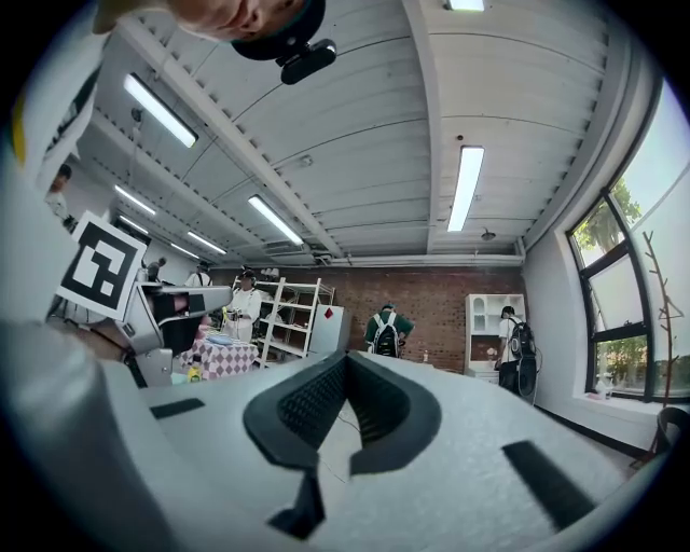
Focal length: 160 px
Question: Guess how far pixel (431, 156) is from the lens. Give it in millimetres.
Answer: Roughly 1258 mm.

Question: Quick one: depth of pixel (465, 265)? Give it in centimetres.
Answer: 272.8 cm or so.

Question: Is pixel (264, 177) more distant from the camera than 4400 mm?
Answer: no

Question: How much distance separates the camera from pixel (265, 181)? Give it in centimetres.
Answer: Depth: 187.8 cm.

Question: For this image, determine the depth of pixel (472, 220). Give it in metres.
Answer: About 2.112 m from the camera.

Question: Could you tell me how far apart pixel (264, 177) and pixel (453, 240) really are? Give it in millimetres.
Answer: Close to 3255 mm.

